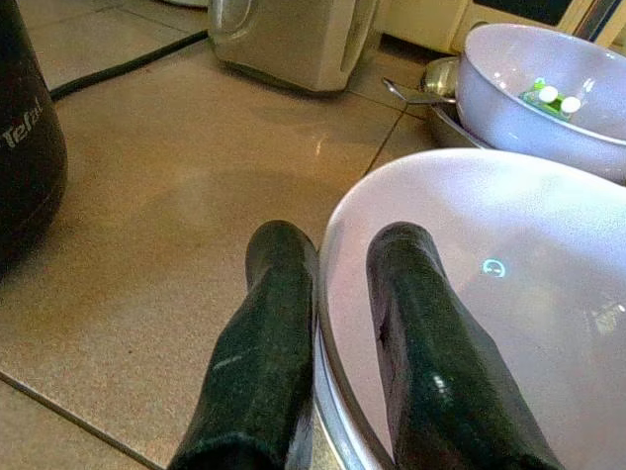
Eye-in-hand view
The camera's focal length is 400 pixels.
[request] From the viewpoint of this shot, is pixel <90, 204> under 130 mm away? Answer yes or no.
[reply] No.
[request] depth of pixel <341, 140>
[reply] 270 mm.
[request] Estimate the camera's range to pixel <317, 261>.
[reply] 100 mm.
[request] So how far away from us is pixel <170, 168> in this picture?
[reply] 219 mm.
[request] From the camera, how far is pixel <242, 344>?
[reply] 61 mm.
[request] How far from the camera would you say pixel <10, 75> is?
[reply] 136 mm.
[request] What distance separates pixel <413, 63> from the camera?
[reply] 370 mm.
